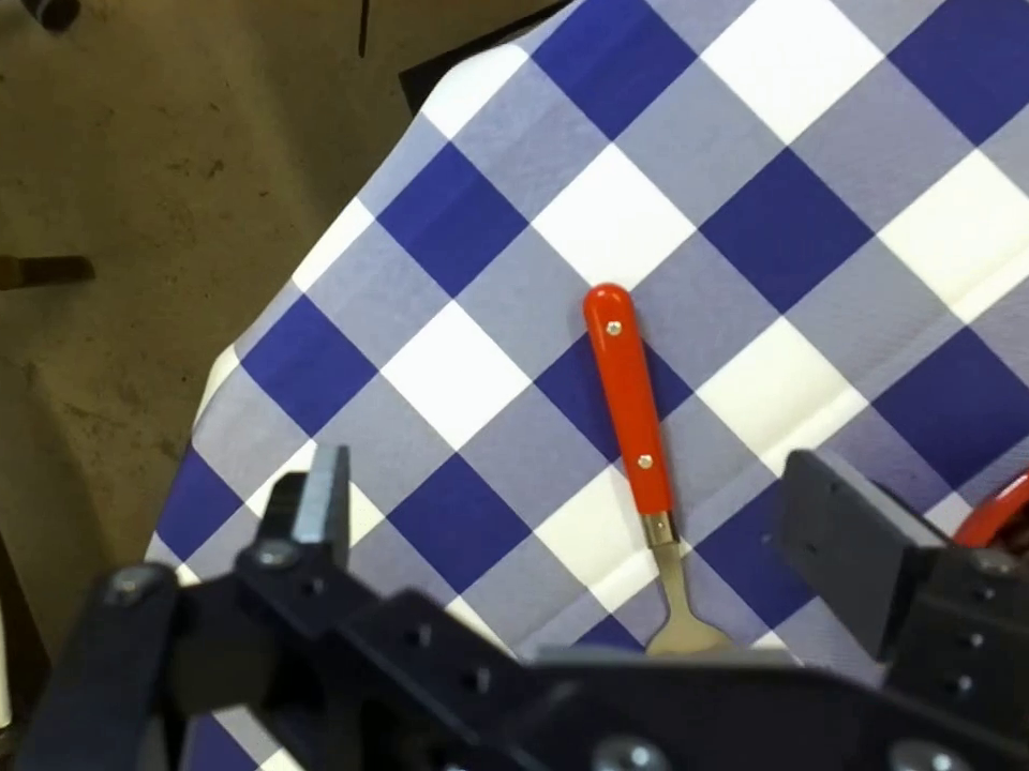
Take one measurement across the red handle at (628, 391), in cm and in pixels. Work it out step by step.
Real size ≈ 8.6 cm
Endpoints: (602, 285), (659, 514)
Size in pixels = sqrt((659 - 602)^2 + (514 - 285)^2) = 236 px
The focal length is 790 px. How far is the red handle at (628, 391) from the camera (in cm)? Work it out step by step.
Depth = focal length * real size / size in pixels = 790 * 8.6 / 236 = 28.8 cm
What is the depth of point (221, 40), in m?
1.034
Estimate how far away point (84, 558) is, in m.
1.213
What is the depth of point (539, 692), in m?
0.082
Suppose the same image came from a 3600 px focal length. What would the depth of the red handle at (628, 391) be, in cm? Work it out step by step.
Depth = focal length * real size / size in pixels = 3600 * 8.6 / 236 = 131.2 cm
